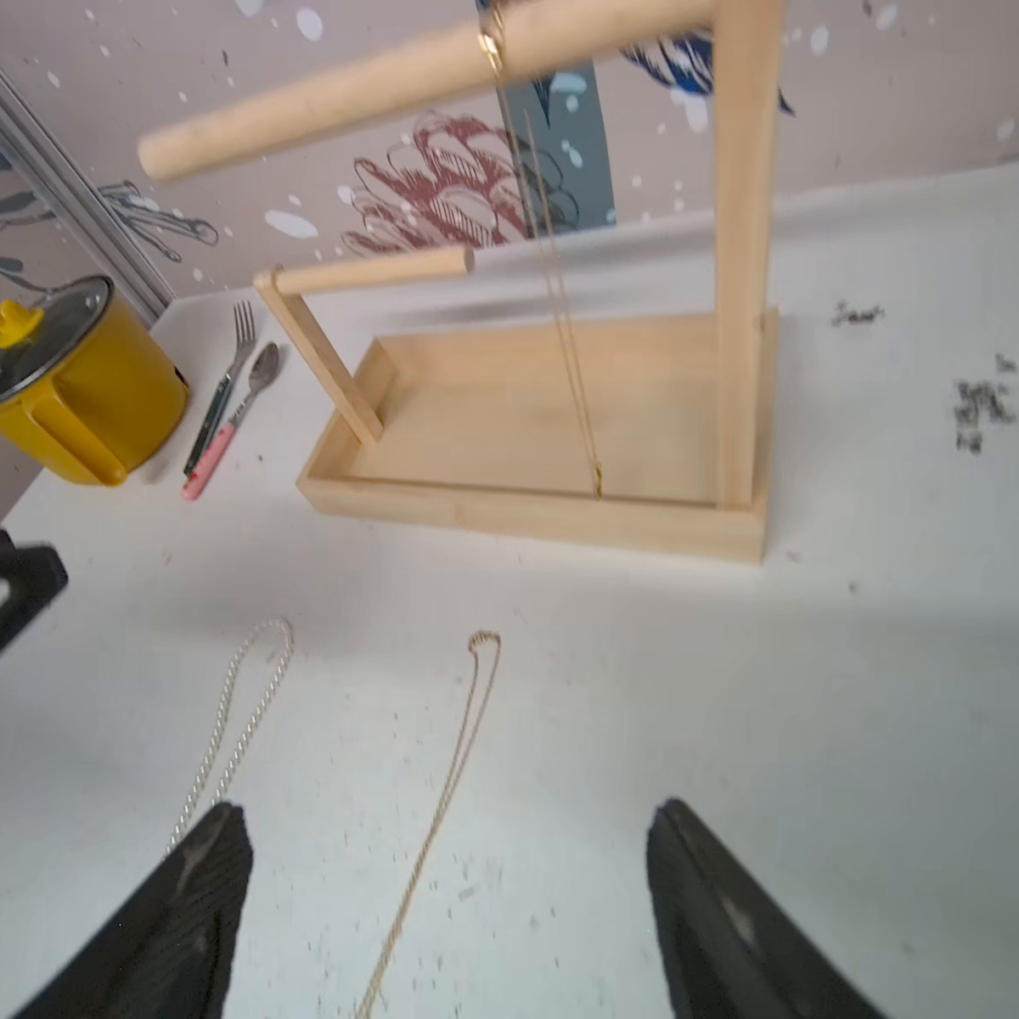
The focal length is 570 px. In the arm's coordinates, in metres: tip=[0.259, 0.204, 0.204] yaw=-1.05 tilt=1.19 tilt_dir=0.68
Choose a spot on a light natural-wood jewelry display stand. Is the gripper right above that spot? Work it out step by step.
Light natural-wood jewelry display stand: pixel (448, 443)
Going straight down, the gripper lands at: (626, 945)
Gap right in the image ≈ -0.075 m
Gap up in the image ≈ 0.293 m
Image right, in the arm's axes = (cos(yaw), sin(yaw)) = (cos(-1.05), sin(-1.05)) = (0.498, -0.867)
Image up, in the arm's axes = (-sin(yaw), cos(yaw)) = (0.867, 0.498)
Move = gap right · image right + gap up · image up = -0.075 · (0.498, -0.867) + 0.293 · (0.867, 0.498) = (0.217, 0.211) m
Target = tip + move = (0.259, 0.204) + (0.217, 0.211) = (0.476, 0.415) m
Length of the move = √(0.217² + 0.211²) = 0.303 m
Lined up (within 0.02 m)? 0.303 ≥ 0.02, so no
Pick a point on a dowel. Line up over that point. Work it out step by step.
Dowel: pixel (556, 33)
Going straight down, the gripper lands at: (626, 945)
Gap right in the image ≈ 0.050 m (measured in the arm's xy plane; from this camera angle, the point appears left of the landing spot)
Gap up in the image ≈ 0.174 m
Image right, in the arm's axes = (cos(yaw), sin(yaw)) = (cos(-1.05), sin(-1.05)) = (0.498, -0.867)
Image up, in the arm's axes = (-sin(yaw), cos(yaw)) = (0.867, 0.498)
Move = gap right · image right + gap up · image up = 0.050 · (0.498, -0.867) + 0.174 · (0.867, 0.498) = (0.176, 0.043) m
Target = tip + move = (0.259, 0.204) + (0.176, 0.043) = (0.435, 0.247) m
Length of the move = √(0.176² + 0.043²) = 0.181 m
Lined up before moving (within 0.02 m)? 0.181 ≥ 0.02, so no
